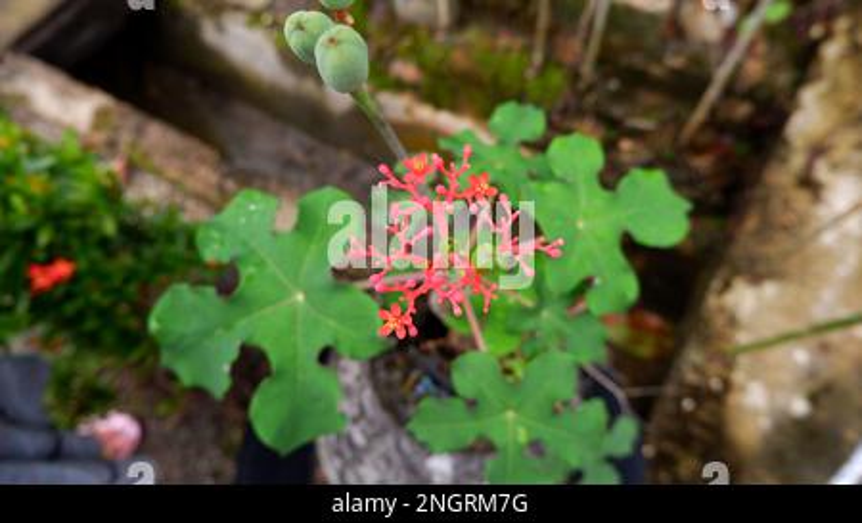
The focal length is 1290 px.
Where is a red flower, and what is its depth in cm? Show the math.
Location: (443, 263)
Edges: (380, 334), (489, 175)
Size in the image = sqrt((489 - 380)^2 + (334 - 175)^2) = 193 px
Actual size: about 7.8 cm
Depth = focal length * actual size / size in the image = 1290 * 7.8 / 193 = 52.1 cm
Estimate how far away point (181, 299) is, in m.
0.638
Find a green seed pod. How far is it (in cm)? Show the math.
Location: (341, 58)
Edges: (336, 25), (349, 90)
Size in the image = sqrt((349 - 336)^2 + (90 - 25)^2) = 66 px
Actual size: about 2.5 cm
Depth = focal length * actual size / size in the image = 1290 * 2.5 / 66 = 48.9 cm
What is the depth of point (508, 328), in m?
0.663
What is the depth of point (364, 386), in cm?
74.1
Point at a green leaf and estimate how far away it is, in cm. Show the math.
Location: (271, 317)
Edges: (251, 192), (290, 449)
Size in the image = sqrt((290 - 251)^2 + (449 - 192)^2) = 260 px
Actual size: about 12.8 cm
Depth = focal length * actual size / size in the image = 1290 * 12.8 / 260 = 63.5 cm
